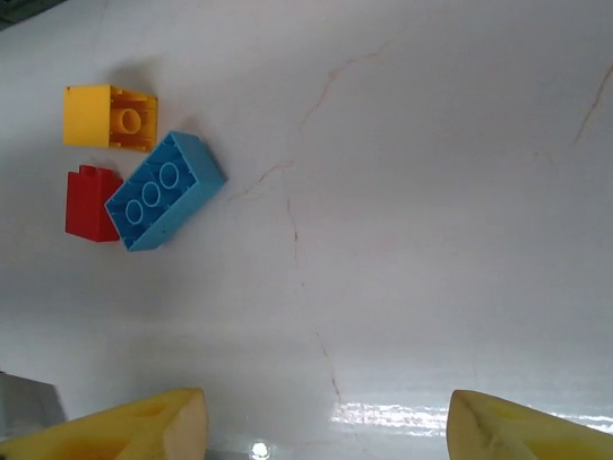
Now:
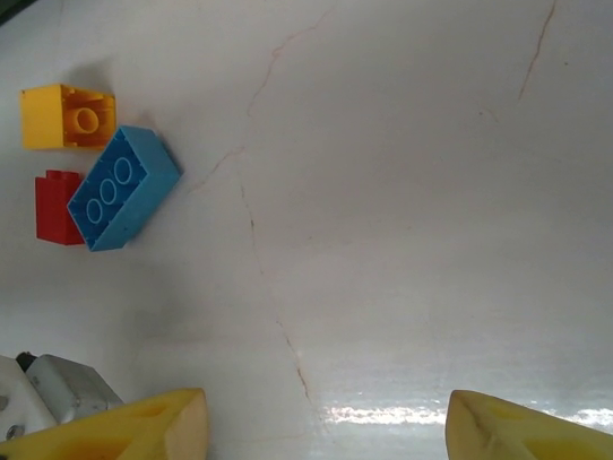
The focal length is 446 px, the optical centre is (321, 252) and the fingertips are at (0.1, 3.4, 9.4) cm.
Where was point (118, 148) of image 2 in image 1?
[165, 153]
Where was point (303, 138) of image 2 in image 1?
[355, 159]
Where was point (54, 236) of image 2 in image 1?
[85, 232]
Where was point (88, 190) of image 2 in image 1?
[130, 191]
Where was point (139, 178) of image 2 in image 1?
[187, 184]
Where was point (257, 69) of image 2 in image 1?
[312, 87]
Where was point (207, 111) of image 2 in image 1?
[257, 122]
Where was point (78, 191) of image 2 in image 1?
[118, 191]
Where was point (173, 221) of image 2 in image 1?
[213, 227]
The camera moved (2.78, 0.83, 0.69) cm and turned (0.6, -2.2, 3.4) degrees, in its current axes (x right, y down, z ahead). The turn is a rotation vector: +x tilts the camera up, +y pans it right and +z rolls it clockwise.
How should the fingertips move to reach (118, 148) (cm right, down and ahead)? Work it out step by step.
Same point in image 1: (165, 153)
Lens distortion: small
Without the rotation = (165, 153) rotated by (-0.6, 2.2, -3.4) degrees = (179, 168)
Shift in x = 179 - 118 = 61 px
Pixels from centre = 179 - 321 = -142 px
Depth = (focal length * move right - pixels from centre * move ahead) / shift = (446 * 2.78 - (-142) * 0.69) / 61 = (1239.88 - (-97.98)) / 61 = 1337.86 / 61 = 21.9 cm
Right of the camera = (x - centre x) * depth / focal length = (118 - 321) * 21.9 / 446 = -10.0 cm
Down from the camera = (y - centre y) * depth / focal length = (148 - 252) * 21.9 / 446 = -5.1 cm
Offset = (right, down, depth) - fingertips = (-10.0, -5.1, 21.9) - (0.1, 3.4, 9.4) = (-10.1, -8.5, 12.5) cm
If I closed now, would that point be between the fingertips? no
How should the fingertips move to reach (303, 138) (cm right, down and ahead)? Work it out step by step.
Same point in image 1: (355, 159)
Lens distortion: small
Without the rotation = (355, 159) rotated by (-0.6, 2.2, -3.4) degrees = (367, 161)
Shift in x = 367 - 303 = 64 px
Pixels from centre = 367 - 321 = 46 px
Depth = (focal length * move right - pixels from centre * move ahead) / shift = (446 * 2.78 - 46 * 0.69) / 64 = (1239.88 - 31.74) / 64 = 1208.14 / 64 = 18.9 cm
Right of the camera = (x - centre x) * depth / focal length = (303 - 321) * 18.9 / 446 = -0.8 cm
Down from the camera = (y - centre y) * depth / focal length = (138 - 252) * 18.9 / 446 = -4.8 cm
Offset = (right, down, depth) - fingertips = (-0.8, -4.8, 18.9) - (0.1, 3.4, 9.4) = (-0.9, -8.2, 9.5) cm
If I closed now, would that point be between the fingertips? no
